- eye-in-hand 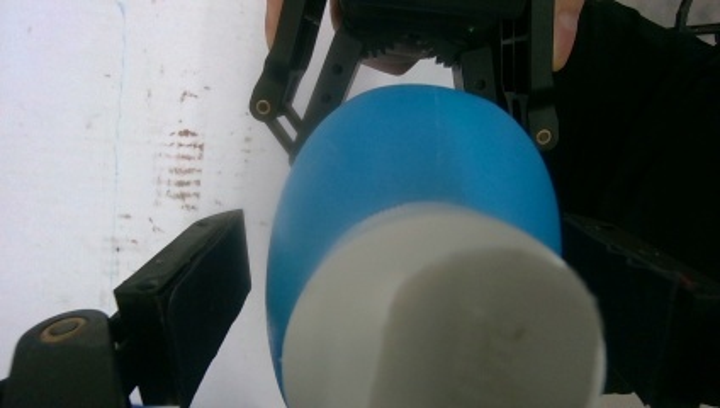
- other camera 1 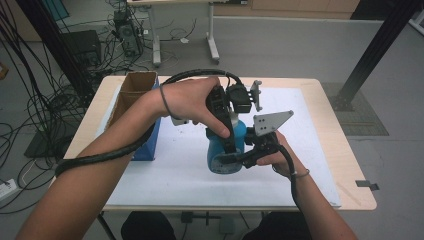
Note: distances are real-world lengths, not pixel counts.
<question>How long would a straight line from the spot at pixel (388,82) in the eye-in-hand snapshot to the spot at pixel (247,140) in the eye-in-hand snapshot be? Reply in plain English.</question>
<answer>About 136 mm.</answer>
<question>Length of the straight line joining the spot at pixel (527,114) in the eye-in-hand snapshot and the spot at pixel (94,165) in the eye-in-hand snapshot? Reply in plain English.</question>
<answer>That's roughly 363 mm.</answer>
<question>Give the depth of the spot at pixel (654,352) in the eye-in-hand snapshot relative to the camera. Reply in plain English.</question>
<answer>Somewhere near 64 mm.</answer>
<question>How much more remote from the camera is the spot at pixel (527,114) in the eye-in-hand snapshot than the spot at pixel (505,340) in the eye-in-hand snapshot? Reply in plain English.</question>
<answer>The spot at pixel (527,114) in the eye-in-hand snapshot sits 70 mm further back.</answer>
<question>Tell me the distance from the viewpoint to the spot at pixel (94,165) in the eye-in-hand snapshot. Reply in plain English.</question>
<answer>Estimated at 331 mm.</answer>
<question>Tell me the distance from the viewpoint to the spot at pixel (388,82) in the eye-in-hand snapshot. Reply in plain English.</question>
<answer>328 mm or so.</answer>
